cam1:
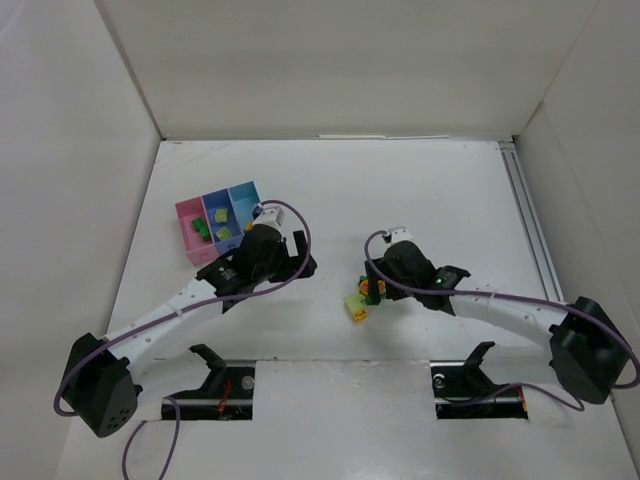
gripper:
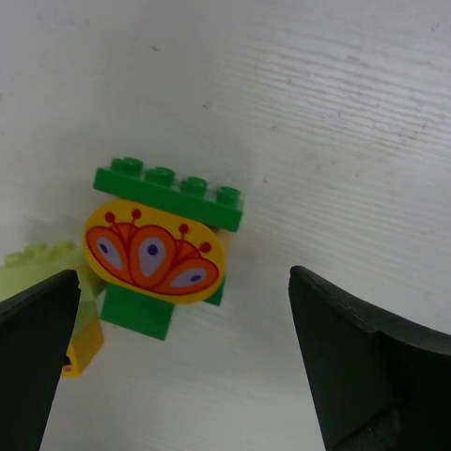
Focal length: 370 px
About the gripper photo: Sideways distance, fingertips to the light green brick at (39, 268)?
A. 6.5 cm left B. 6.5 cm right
A

